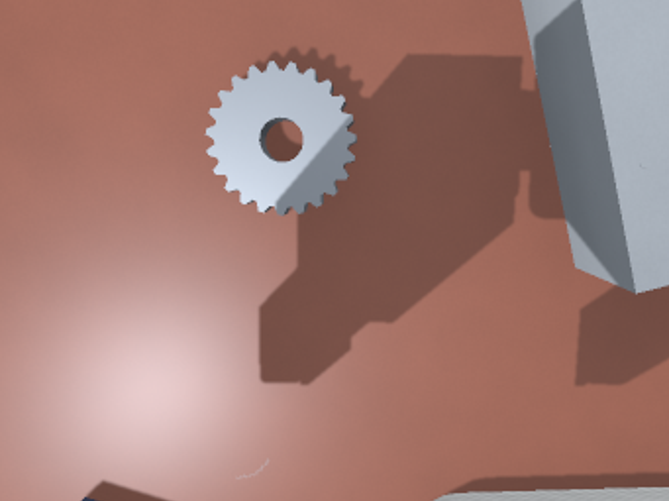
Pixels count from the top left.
Prompt: Looking at this photo, what's the depth of the gear at (252, 130)? Use centimetres. Number only.
Response: 17.1

Prompt: What's the z-distance of the point at (322, 366) from the camera? Use centimetres. Number only.
Response: 18.8

Prompt: Who's closer to the camera, the point at (624, 134) or the point at (581, 474)?
Response: point at (624, 134)

Prompt: The point at (434, 382): less than 30 cm from camera? (yes/no)
Response: Yes

Prompt: Checking: how far is the point at (55, 40) from my camera right now? Use centimetres. Number only.
Response: 18.2

Prompt: The point at (422, 488) is how far from the camera? Use centimetres. Number only.
Response: 19.1

Prompt: Give the depth of the point at (401, 205) relative to the camera. Use centimetres. Number only.
Response: 18.3

Prompt: How far is the gear at (252, 130) away from the point at (55, 40)? Use centimetres. Number only.
Response: 5.6

